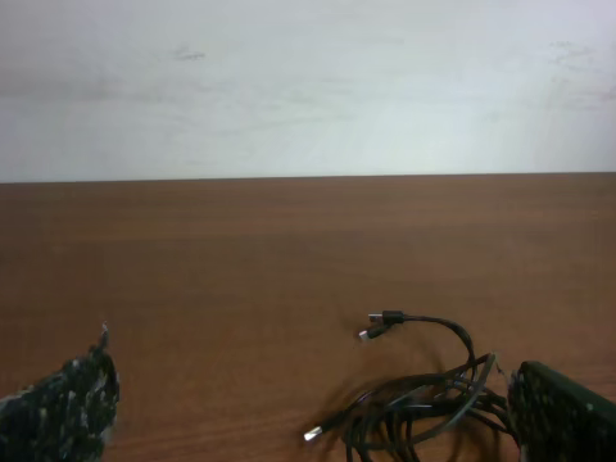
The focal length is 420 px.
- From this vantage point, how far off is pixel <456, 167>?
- The camera is 67.5 cm from pixel <456, 167>.
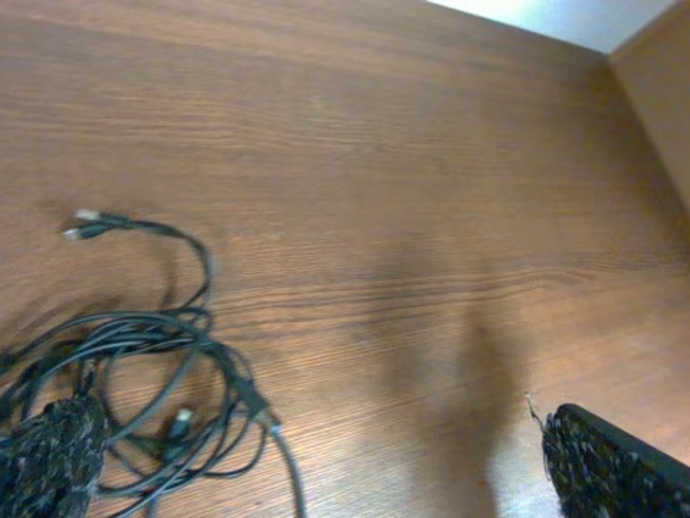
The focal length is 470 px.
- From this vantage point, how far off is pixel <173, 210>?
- The camera is 34.3 cm from pixel <173, 210>.
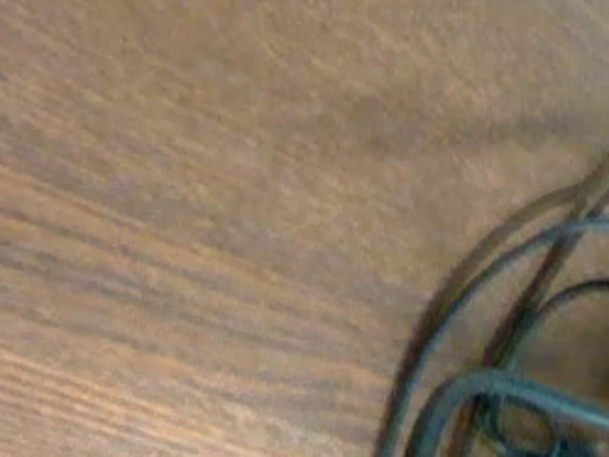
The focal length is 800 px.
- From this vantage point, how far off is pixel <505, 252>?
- The camera is 26.0 cm from pixel <505, 252>.
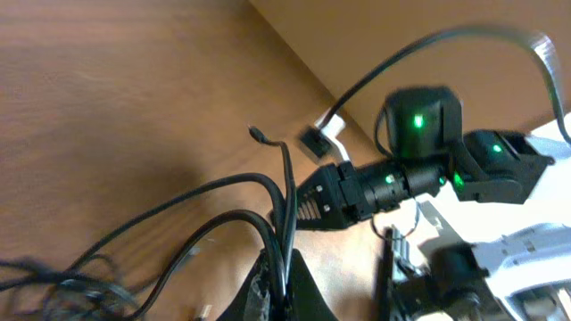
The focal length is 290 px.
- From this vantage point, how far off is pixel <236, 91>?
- The camera is 56.9 cm from pixel <236, 91>.
